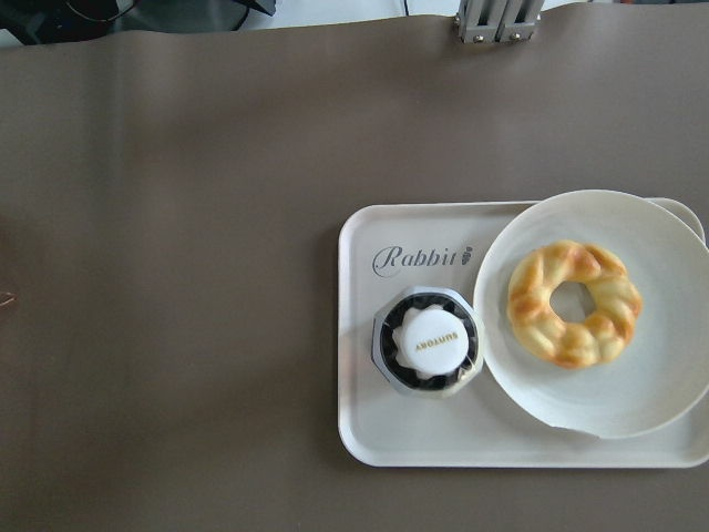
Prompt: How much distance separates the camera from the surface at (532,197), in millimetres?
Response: 457 mm

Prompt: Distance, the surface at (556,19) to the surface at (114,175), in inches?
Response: 17.5 in

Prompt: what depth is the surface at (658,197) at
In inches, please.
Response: 17.7 in

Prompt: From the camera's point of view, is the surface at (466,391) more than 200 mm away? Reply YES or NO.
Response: YES

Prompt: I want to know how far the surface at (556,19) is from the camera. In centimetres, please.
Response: 48.2 cm

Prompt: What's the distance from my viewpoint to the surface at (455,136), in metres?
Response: 0.471 m

